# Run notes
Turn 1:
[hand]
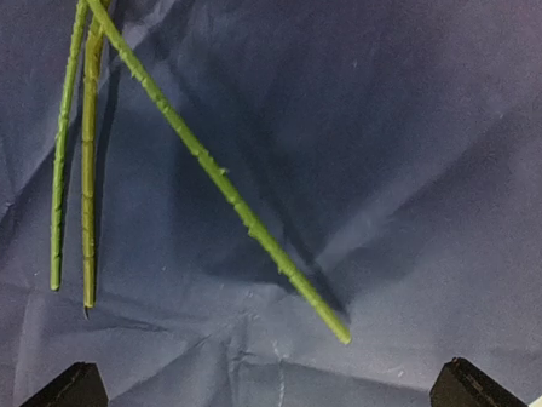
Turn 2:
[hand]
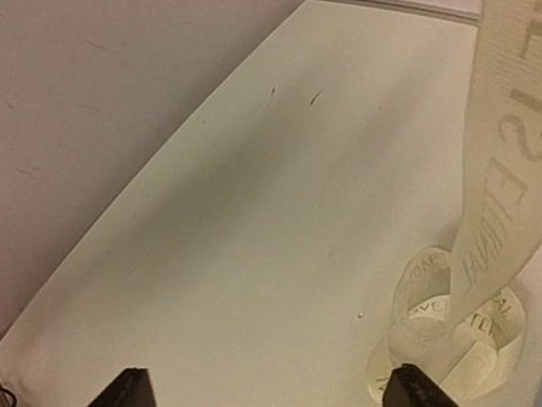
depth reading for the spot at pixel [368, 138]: 16.1 inches
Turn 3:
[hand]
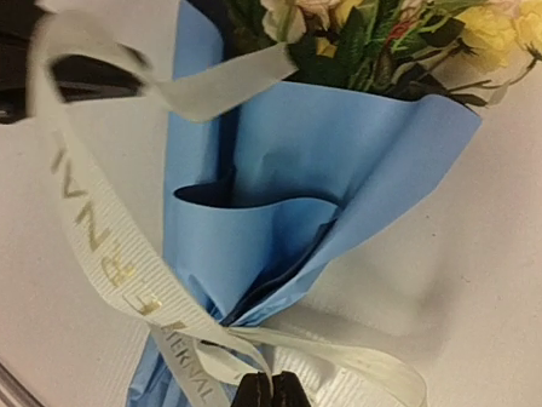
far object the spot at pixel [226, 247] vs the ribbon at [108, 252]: The spot at pixel [226, 247]
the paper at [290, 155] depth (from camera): 9.5 inches
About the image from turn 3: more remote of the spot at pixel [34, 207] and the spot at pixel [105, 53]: The spot at pixel [34, 207]
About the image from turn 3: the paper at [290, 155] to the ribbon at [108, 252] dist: 5.9 inches
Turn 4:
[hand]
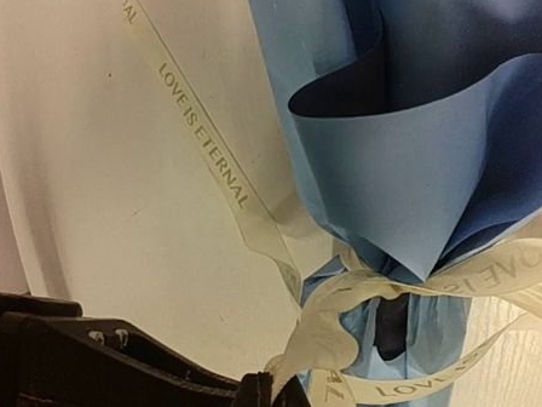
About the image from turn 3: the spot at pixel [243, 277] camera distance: 9.0 inches
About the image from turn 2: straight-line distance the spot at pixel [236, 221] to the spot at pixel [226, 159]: 3.5 inches
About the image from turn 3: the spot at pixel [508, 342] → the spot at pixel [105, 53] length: 11.7 inches
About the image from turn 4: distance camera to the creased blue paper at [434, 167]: 4.1 inches
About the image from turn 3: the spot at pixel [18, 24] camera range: 4.1 inches
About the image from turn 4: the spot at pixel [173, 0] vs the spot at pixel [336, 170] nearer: The spot at pixel [336, 170]
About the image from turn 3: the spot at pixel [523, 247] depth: 10.2 inches
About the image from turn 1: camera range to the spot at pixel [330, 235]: 7.0 inches
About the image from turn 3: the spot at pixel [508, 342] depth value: 10.0 inches
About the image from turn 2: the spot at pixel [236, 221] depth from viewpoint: 16.4 inches
